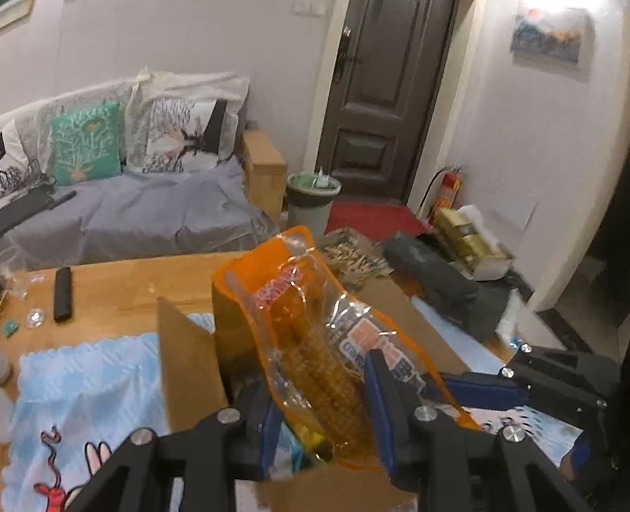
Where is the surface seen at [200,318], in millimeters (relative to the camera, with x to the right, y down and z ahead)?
(-167, 87, 403)

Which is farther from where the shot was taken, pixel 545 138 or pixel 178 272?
pixel 545 138

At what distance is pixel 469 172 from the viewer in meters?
1.863

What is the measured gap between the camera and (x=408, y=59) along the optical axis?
170.3 centimetres

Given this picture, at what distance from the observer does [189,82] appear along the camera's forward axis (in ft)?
3.980

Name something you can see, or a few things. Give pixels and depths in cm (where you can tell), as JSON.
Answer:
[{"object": "open cardboard box", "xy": [192, 366], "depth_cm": 20.2}, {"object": "sofa", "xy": [124, 215], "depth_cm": 89.5}, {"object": "glass", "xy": [12, 269]}, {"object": "light blue cartoon cloth", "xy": [85, 400], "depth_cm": 24.8}, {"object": "corn cob", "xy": [323, 342], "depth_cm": 11.4}, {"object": "wooden table", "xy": [124, 283], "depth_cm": 46.5}]

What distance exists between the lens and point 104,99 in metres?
1.056

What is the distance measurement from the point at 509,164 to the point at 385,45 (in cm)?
113.0

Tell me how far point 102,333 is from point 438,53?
8.038ft

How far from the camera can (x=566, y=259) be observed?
3.958 feet

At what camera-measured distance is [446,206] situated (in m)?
1.995

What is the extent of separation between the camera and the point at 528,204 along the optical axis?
1434 mm

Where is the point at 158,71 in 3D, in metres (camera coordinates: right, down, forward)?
(-0.815, -0.976, 1.177)

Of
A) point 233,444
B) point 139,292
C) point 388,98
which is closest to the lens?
point 233,444

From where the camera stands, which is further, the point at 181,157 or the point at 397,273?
the point at 181,157

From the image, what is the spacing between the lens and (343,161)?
81.41 inches

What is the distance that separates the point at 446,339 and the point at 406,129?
1975mm

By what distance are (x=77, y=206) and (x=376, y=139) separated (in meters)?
1.893
